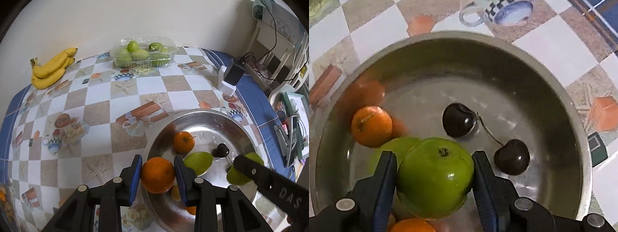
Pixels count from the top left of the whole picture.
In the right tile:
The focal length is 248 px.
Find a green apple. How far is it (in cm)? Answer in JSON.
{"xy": [435, 177], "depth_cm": 9.6}
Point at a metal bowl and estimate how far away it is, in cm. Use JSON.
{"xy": [573, 123], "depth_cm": 14.9}
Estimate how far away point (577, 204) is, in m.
0.13
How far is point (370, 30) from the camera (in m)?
0.28
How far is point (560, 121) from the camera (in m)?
0.16
